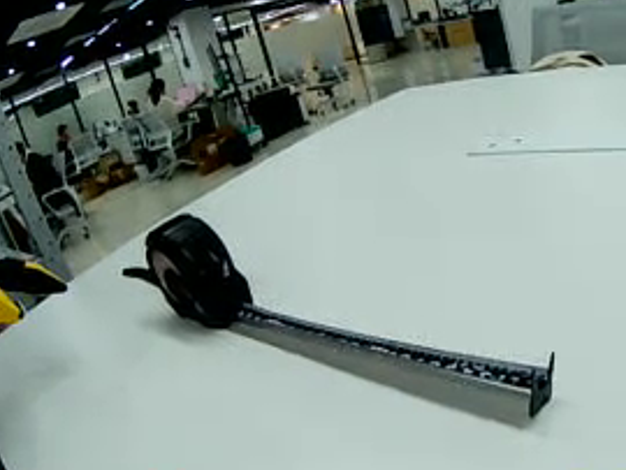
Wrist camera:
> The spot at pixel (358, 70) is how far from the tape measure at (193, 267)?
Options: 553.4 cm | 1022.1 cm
553.4 cm
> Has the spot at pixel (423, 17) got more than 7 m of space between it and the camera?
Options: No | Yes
No
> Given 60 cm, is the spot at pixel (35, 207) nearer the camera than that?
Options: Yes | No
No
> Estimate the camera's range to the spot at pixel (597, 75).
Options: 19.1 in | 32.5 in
32.5 in
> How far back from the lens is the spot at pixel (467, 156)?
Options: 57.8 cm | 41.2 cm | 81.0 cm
57.8 cm
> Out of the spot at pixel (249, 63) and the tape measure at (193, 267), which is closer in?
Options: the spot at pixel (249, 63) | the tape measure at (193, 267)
the tape measure at (193, 267)
